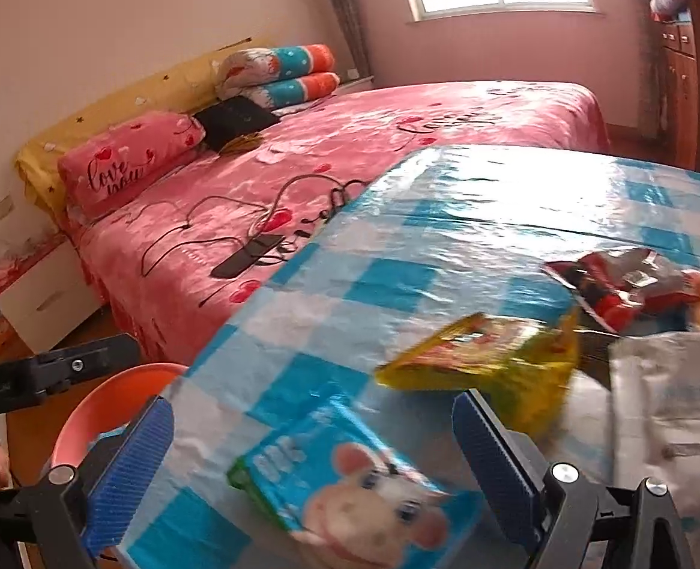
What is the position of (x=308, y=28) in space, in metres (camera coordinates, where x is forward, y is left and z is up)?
(2.472, 0.282, 2.052)

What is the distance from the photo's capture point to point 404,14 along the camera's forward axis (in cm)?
233.5

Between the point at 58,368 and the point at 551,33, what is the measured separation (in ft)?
9.163

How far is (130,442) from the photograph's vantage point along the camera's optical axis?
0.077 meters

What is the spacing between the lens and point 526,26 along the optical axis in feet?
6.079

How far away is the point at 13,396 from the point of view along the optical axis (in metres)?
0.140

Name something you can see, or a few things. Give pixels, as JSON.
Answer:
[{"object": "red wrapper", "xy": [612, 288]}, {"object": "cartoon cow", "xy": [354, 498]}, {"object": "yellow snack wrapper", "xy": [492, 360]}]

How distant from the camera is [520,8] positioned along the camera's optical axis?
178.1 centimetres

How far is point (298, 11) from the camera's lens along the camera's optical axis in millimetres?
2366

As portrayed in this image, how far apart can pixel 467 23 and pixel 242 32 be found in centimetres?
159.5

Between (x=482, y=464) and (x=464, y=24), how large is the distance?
2.907m

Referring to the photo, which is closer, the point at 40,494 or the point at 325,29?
the point at 40,494

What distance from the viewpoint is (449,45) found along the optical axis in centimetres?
230.2

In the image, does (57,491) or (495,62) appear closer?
(57,491)

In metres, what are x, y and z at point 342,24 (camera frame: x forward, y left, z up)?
(2.605, 0.009, 2.196)

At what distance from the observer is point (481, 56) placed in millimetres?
2216

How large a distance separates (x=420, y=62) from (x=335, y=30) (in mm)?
782

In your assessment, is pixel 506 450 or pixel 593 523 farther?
pixel 506 450
